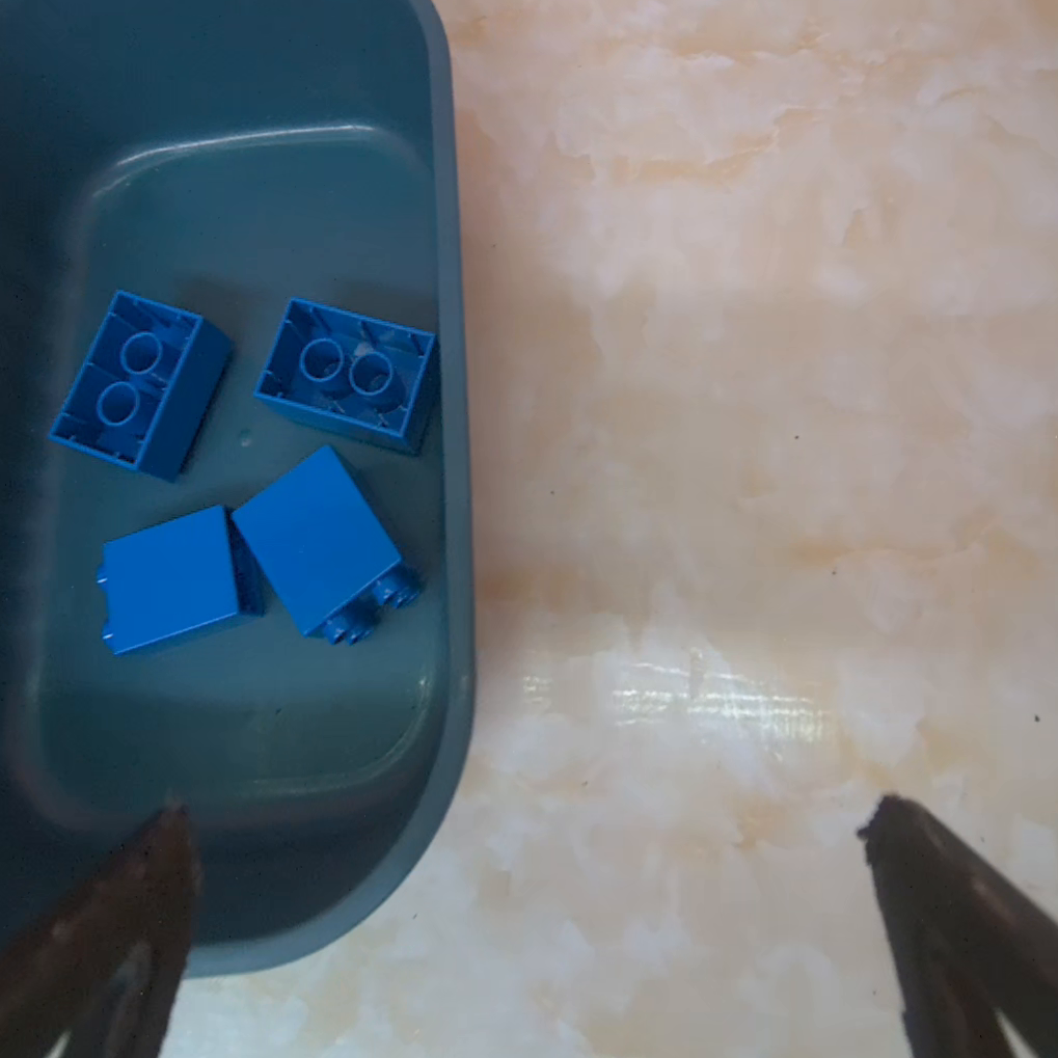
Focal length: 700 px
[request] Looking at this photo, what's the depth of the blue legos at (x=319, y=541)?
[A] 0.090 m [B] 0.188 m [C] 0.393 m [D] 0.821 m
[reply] [B]
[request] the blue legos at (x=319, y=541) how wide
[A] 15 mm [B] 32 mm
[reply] [B]
